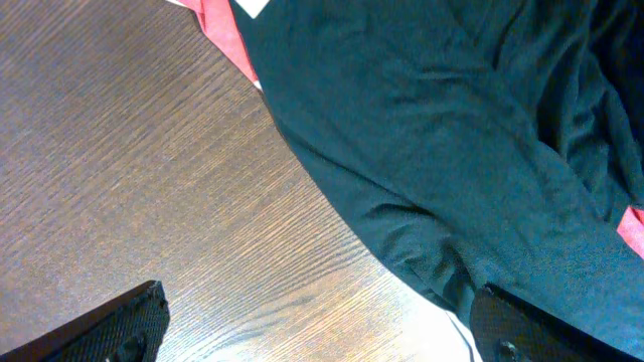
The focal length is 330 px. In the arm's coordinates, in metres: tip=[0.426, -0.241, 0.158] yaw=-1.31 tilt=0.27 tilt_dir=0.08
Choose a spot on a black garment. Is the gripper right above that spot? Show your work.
Black garment: at (455, 122)
Spot straight below the gripper: (309, 190)
Error right in the image ≈ 0.110 m
Error up in the image ≈ 0.054 m
Image right, in the arm's axes = (cos(yaw), sin(yaw)) = (cos(-1.31), sin(-1.31)) = (0.258, -0.966)
Image up, in the arm's axes = (-sin(yaw), cos(yaw)) = (0.966, 0.258)
Move = error right × image right + error up × image up = 0.110 × (0.258, -0.966) + 0.054 × (0.966, 0.258) = (0.081, -0.092) m
New position = tip + move = (0.426, -0.241) + (0.081, -0.092) = (0.507, -0.333) m
Length of the move = √(0.081² + (-0.092)²) = 0.123 m
Lined up (within 0.02 m)? 0.123 ≥ 0.02, so no
